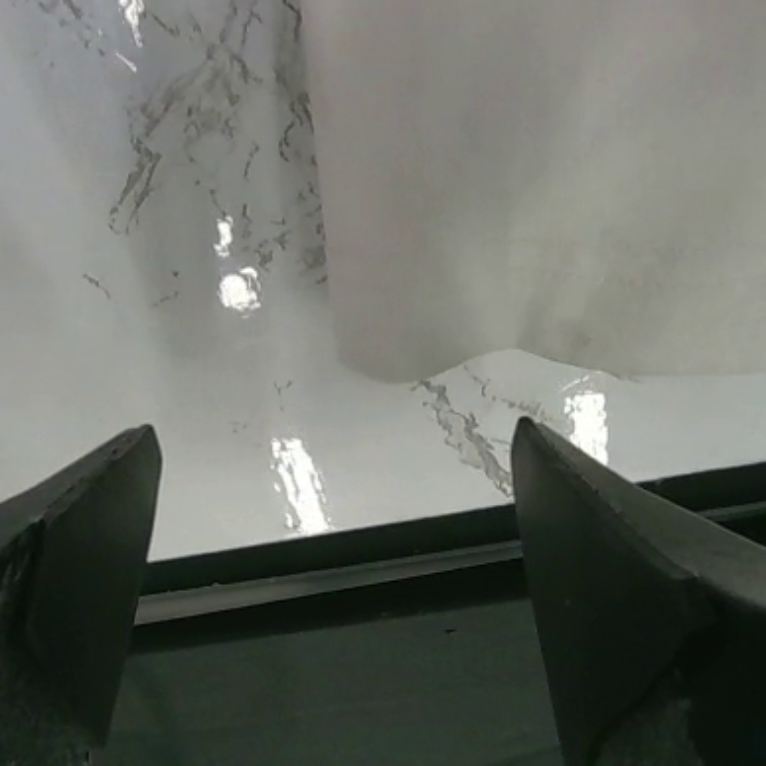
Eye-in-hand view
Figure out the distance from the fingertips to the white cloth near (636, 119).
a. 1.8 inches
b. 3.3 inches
b

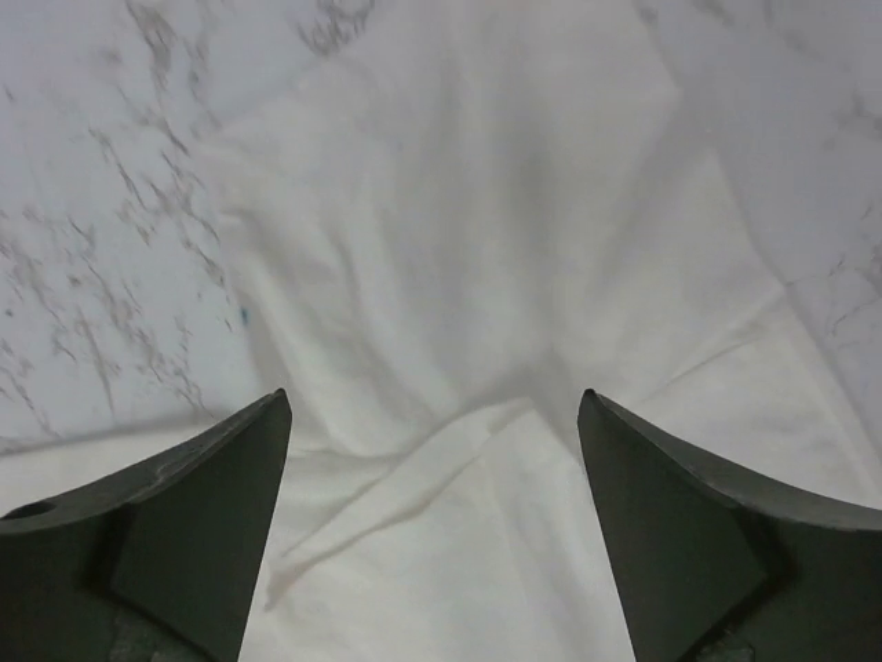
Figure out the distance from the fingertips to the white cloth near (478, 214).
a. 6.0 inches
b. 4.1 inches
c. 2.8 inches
b

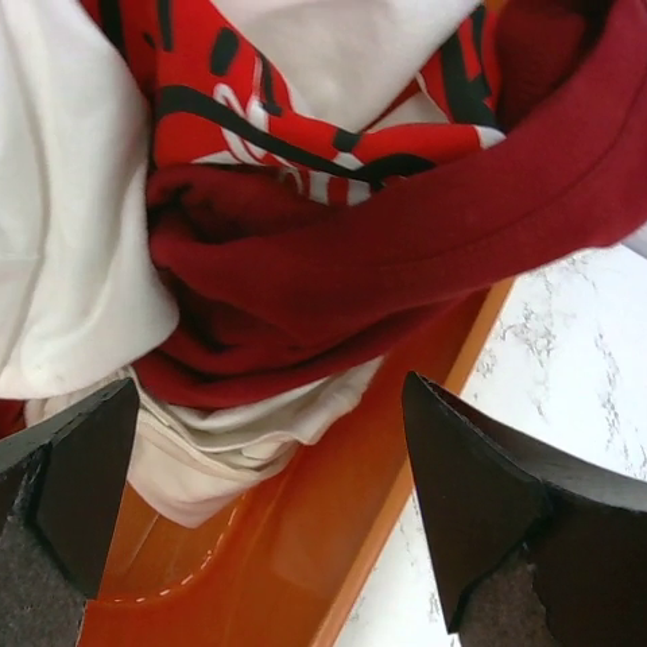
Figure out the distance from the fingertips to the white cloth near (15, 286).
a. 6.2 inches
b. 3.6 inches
b

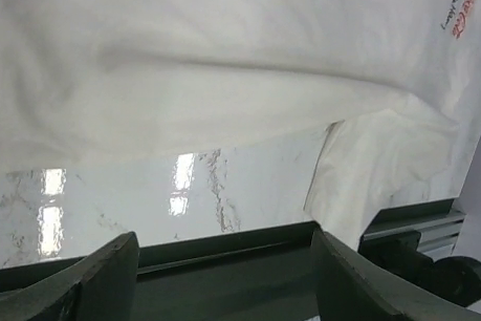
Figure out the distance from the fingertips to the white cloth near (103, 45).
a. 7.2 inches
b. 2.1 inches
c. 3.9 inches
a

